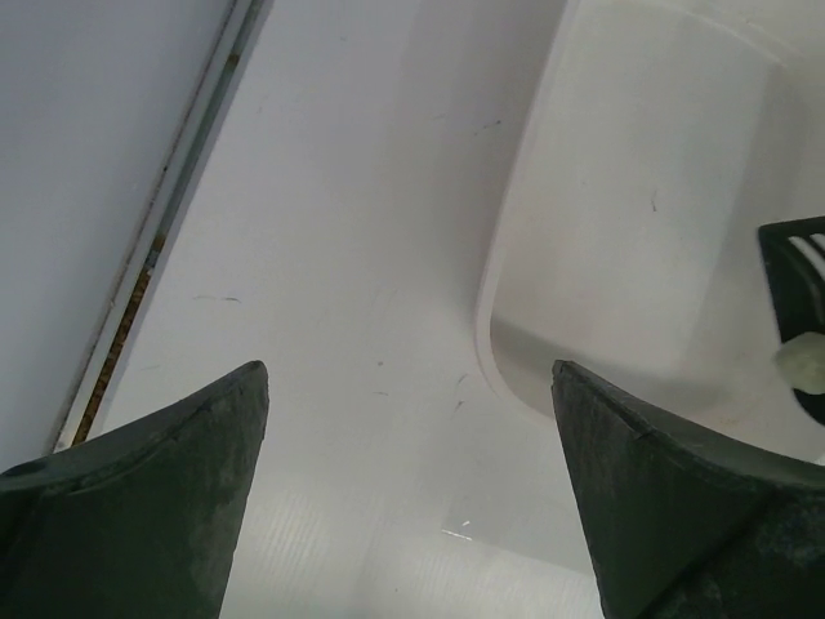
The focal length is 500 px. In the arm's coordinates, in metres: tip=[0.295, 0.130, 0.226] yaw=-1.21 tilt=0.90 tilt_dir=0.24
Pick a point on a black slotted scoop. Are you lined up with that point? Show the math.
Black slotted scoop: pixel (803, 295)
Where the gripper would land if lowered vertically: (369, 340)
Error right in the picture ≈ 0.218 m
Error up in the picture ≈ 0.026 m
Picture right, in the arm's axes = (cos(yaw), sin(yaw)) = (cos(-1.21), sin(-1.21)) = (0.353, -0.936)
Picture up, in the arm's axes = (-sin(yaw), cos(yaw)) = (0.936, 0.353)
Move = error right × picture right + error up × picture up = 0.218 × (0.353, -0.936) + 0.026 × (0.936, 0.353) = (0.101, -0.195) m
Target = tip + move = (0.295, 0.130) + (0.101, -0.195) = (0.396, -0.065) m
Distance to move = √(0.101² + (-0.195)²) = 0.220 m
Lined up (within 0.02 m)? 0.220 ≥ 0.02, so no
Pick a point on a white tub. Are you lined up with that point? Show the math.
White tub: pixel (674, 138)
Where the gripper would land if lowered vertically: (369, 340)
Error right in the picture ≈ 0.240 m
Error up in the picture ≈ 0.155 m
Picture right, in the arm's axes = (cos(yaw), sin(yaw)) = (cos(-1.21), sin(-1.21)) = (0.353, -0.936)
Picture up, in the arm's axes = (-sin(yaw), cos(yaw)) = (0.936, 0.353)
Move = error right × picture right + error up × picture up = 0.240 × (0.353, -0.936) + 0.155 × (0.936, 0.353) = (0.230, -0.170) m
Target = tip + move = (0.295, 0.130) + (0.230, -0.170) = (0.525, -0.040) m
Distance to move = √(0.230² + (-0.170)²) = 0.286 m
Lined up (within 0.02 m)? 0.286 ≥ 0.02, so no
